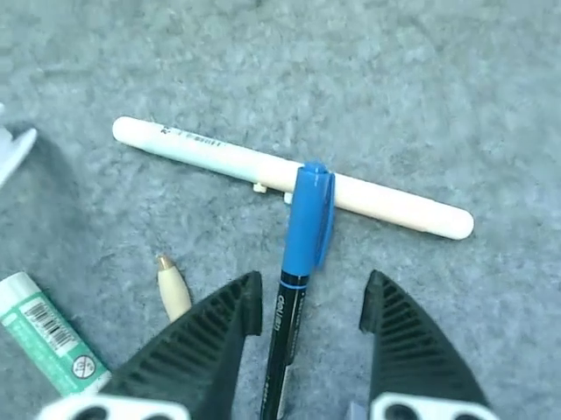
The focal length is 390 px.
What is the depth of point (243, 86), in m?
0.156
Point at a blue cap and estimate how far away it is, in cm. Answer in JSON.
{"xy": [308, 220], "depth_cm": 13.8}
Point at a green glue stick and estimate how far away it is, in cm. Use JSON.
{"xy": [44, 336], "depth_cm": 17.0}
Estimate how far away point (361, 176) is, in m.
0.152
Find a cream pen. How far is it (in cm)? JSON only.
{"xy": [173, 290], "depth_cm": 16.5}
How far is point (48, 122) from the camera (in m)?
0.173
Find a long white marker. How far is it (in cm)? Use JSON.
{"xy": [211, 157], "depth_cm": 15.3}
